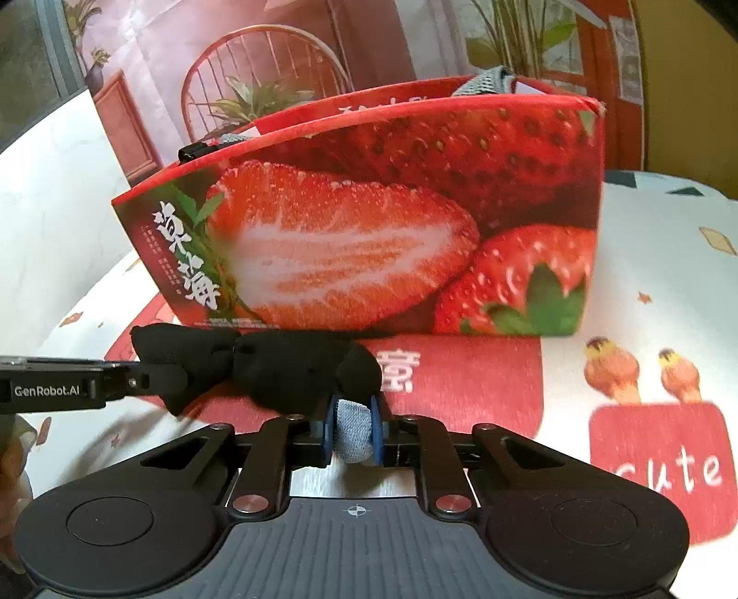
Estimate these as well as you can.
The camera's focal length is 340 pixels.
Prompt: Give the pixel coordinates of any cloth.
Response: (x=276, y=368)

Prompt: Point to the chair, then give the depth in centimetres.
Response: (x=258, y=78), 53 cm

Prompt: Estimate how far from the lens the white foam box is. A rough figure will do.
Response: I don't see the white foam box anywhere in the frame.

